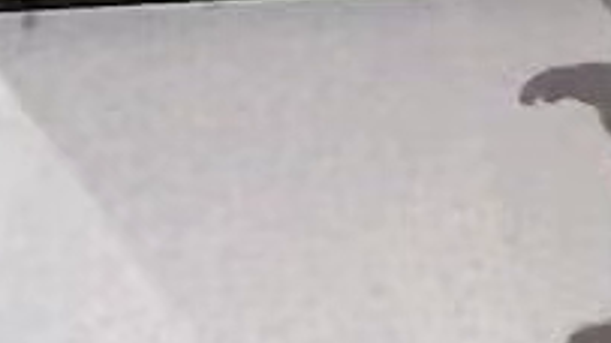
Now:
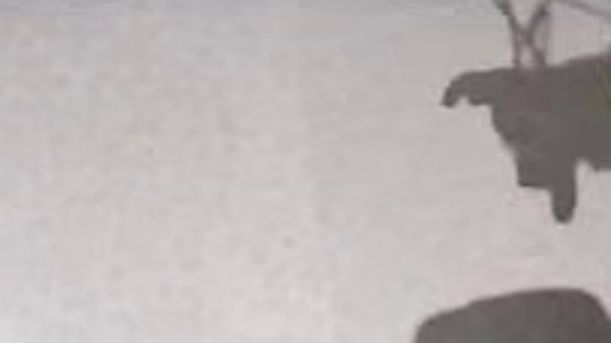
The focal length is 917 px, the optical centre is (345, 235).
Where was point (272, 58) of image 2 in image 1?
[454, 75]
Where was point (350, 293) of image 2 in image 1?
[547, 317]
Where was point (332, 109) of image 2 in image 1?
[518, 126]
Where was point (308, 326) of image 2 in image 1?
out of view
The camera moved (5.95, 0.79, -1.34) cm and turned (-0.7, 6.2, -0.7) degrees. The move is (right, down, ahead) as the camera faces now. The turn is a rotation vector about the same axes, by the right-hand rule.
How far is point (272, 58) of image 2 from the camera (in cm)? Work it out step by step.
Same point in image 1: (454, 75)
Lens distortion: small
Without the rotation = (454, 75) rotated by (0.7, -6.2, 0.7) degrees = (356, 65)
Shift in x = 356 − 272 = 84 px
Pixels from centre = 356 − 345 = 11 px
Depth = (focal length × move right − pixels from centre × move ahead) ÷ shift = (917 × 5.95 − 11 × (-1.34)) ÷ 84 = (5456.15 − (-14.74)) ÷ 84 = 5470.89 ÷ 84 = 65.1 cm
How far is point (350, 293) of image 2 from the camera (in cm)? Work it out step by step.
Same point in image 1: (547, 317)
Lens distortion: small
Without the rotation = (547, 317) rotated by (0.7, -6.2, 0.7) degrees = (444, 306)
Shift in x = 444 − 350 = 94 px
Pixels from centre = 444 − 345 = 99 px
Depth = (focal length × move right − pixels from centre × move ahead) ÷ shift = (917 × 5.95 − 99 × (-1.34)) ÷ 94 = (5456.15 − (-132.66)) ÷ 94 = 5588.81 ÷ 94 = 59.5 cm
